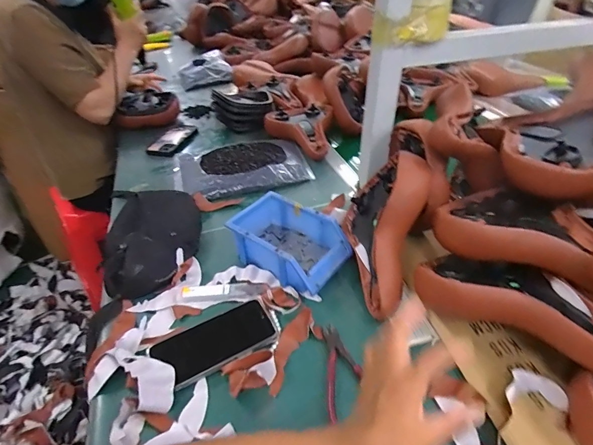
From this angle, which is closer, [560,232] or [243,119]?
[560,232]

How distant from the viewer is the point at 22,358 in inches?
47.12

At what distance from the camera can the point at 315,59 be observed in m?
1.24

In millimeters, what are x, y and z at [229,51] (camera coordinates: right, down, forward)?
(-327, -827, 1743)

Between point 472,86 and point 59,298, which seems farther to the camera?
point 59,298

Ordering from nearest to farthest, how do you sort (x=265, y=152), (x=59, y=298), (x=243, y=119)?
(x=265, y=152) < (x=243, y=119) < (x=59, y=298)

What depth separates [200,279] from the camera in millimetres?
603

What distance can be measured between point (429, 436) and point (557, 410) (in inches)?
8.39

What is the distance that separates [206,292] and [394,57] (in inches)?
19.05

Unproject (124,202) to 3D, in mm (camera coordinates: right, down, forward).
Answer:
(-368, -42, 768)

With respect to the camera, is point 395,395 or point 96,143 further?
point 96,143

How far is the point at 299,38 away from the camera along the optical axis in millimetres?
1534

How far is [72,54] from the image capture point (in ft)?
3.08

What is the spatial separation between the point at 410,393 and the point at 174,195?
1.968ft

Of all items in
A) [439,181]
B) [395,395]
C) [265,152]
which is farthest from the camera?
[265,152]

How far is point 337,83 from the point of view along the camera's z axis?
95.8 centimetres

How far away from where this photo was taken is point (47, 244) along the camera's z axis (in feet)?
5.70

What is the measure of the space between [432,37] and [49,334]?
1491 millimetres

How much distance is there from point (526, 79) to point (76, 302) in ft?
6.49

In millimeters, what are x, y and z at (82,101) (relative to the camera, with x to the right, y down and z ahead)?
(-579, -328, 972)

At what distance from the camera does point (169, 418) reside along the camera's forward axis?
0.43 meters

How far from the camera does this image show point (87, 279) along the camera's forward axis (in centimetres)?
137.8

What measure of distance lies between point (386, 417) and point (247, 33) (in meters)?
2.03
